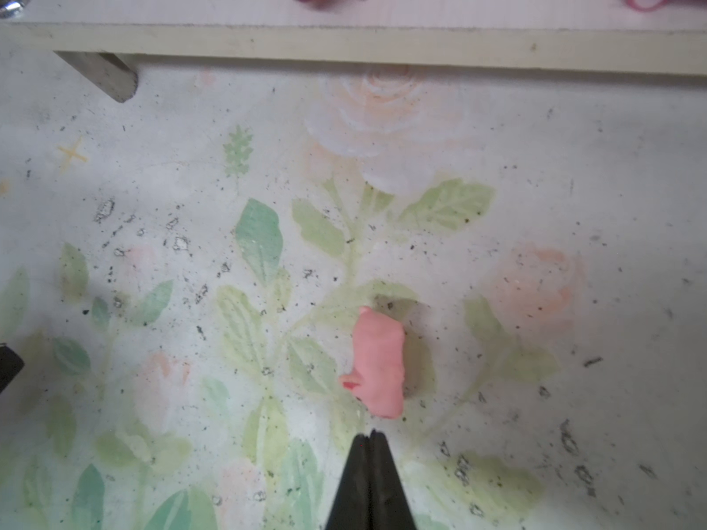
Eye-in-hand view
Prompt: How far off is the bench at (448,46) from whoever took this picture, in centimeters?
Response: I'd estimate 12.3 cm.

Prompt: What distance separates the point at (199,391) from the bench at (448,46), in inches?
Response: About 8.2 in apart.

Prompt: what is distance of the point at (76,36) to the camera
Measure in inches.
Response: 6.8 in, roughly.

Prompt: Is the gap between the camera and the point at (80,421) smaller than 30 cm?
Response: yes

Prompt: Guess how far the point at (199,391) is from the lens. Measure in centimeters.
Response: 18.0 cm or so.

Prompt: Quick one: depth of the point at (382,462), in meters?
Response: The depth is 0.075 m.

